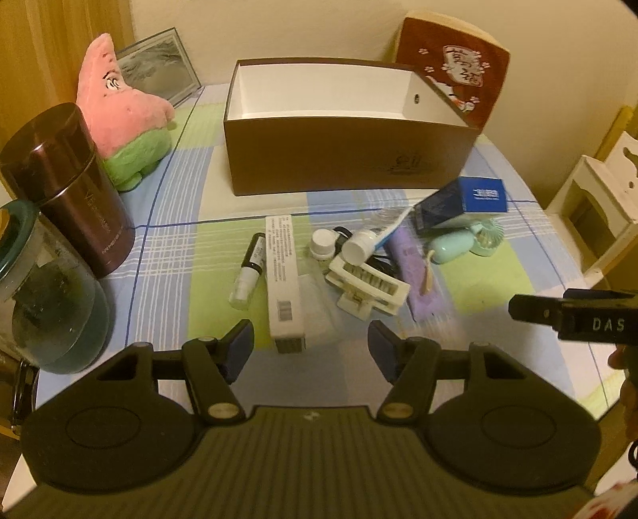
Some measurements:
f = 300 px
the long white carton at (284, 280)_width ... 2.6 centimetres.
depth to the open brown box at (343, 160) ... 36.6 centimetres.
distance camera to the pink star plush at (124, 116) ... 31.1 centimetres.
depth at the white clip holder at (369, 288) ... 29.3 centimetres.
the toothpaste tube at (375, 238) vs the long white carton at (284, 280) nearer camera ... The long white carton.
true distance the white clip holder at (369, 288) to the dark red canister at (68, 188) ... 31.9 centimetres.
